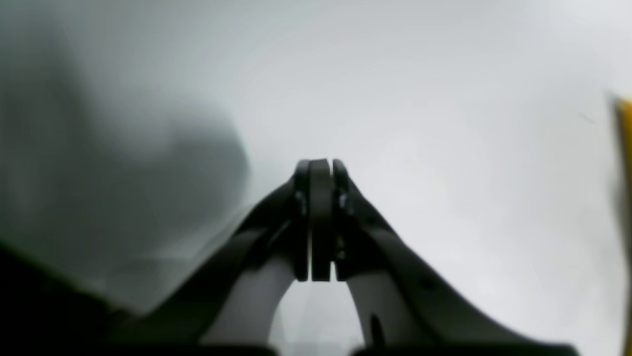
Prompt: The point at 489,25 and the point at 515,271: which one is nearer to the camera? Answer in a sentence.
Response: Of the point at 489,25 and the point at 515,271, nearest the camera position is the point at 515,271.

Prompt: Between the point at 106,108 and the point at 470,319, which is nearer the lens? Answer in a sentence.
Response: Of the point at 470,319 and the point at 106,108, the camera is closer to the point at 470,319.

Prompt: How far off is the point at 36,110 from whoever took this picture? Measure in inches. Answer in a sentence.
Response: The point at 36,110 lies at roughly 8 inches from the camera.

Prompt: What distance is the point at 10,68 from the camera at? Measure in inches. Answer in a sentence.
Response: From the lens, the point at 10,68 is about 8 inches away.

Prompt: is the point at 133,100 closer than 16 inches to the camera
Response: Yes

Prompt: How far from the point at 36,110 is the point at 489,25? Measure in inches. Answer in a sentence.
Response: The point at 489,25 and the point at 36,110 sit about 13 inches from each other.

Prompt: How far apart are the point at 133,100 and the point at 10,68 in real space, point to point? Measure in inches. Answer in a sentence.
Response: As the crow flies, the point at 133,100 to the point at 10,68 is 4 inches.

